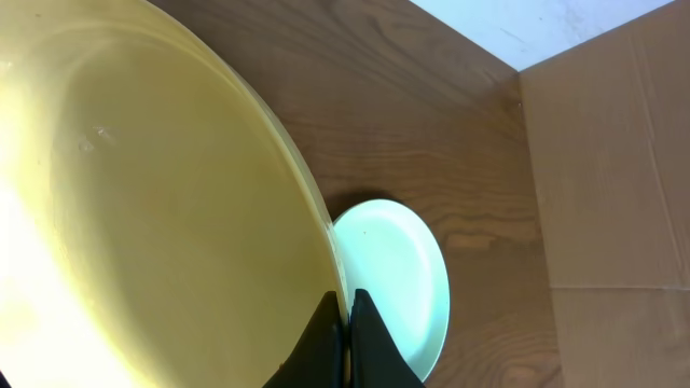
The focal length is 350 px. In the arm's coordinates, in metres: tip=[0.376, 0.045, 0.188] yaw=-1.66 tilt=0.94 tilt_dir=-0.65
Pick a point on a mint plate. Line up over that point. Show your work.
Mint plate: at (394, 271)
Going straight down, the gripper lands at: (177, 313)
Offset right in the picture: about 0.210 m
Offset up in the picture: about 0.045 m
Picture right, in the arm's axes = (cos(yaw), sin(yaw)) = (cos(-1.66), sin(-1.66)) = (-0.089, -0.996)
Picture up, in the arm's axes = (-sin(yaw), cos(yaw)) = (0.996, -0.089)
Move = offset right * picture right + offset up * picture up = 0.210 * (-0.089, -0.996) + 0.045 * (0.996, -0.089) = (0.026, -0.213) m
New position = tip + move = (0.376, 0.045) + (0.026, -0.213) = (0.402, -0.168) m
Distance to move = sqrt(0.026^2 + (-0.213)^2) = 0.215 m
Lined up before the move (within 0.02 m)? 0.215 >= 0.02, so no
